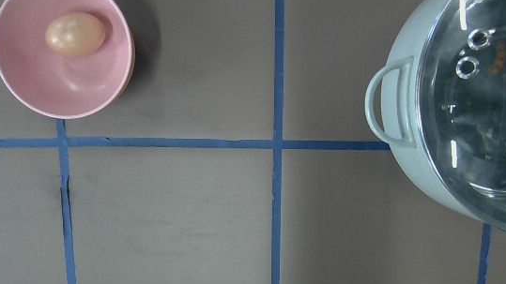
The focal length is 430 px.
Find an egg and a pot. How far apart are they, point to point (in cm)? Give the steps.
Egg: at (75, 33), depth ≈ 43.6 cm
Pot: at (399, 106), depth ≈ 36.2 cm
Difference in the image plane ≈ 31.8 cm
Depth difference = 43.6 − 36.2 = 7.4 cm
Total distance = √(difference in the image plane² + depth difference²) = √(31.8² + 7.4²) = 32.6 cm
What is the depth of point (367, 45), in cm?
46.2
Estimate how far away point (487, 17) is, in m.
0.41
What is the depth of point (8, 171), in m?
0.49
